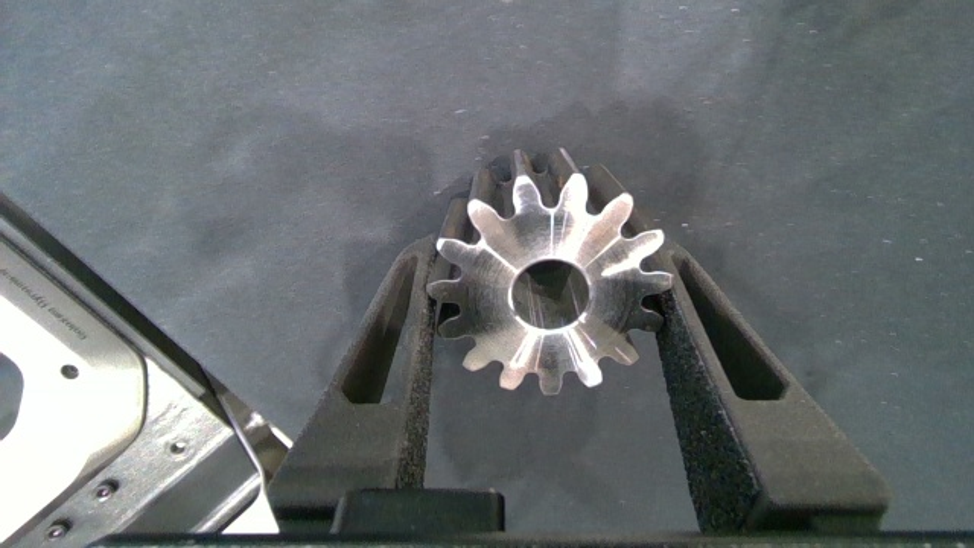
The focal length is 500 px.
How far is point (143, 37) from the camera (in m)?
0.123
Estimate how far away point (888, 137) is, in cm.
12.3
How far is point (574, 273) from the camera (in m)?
0.104
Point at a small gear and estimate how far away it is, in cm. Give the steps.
Location: (559, 242)
Edges: (480, 234), (629, 338)
Size in the image = √((629 - 480)² + (338 - 234)²) = 182 px
Actual size ≈ 3.7 cm
Distance = focal length × actual size / size in the image = 500 × 3.7 / 182 = 10.2 cm
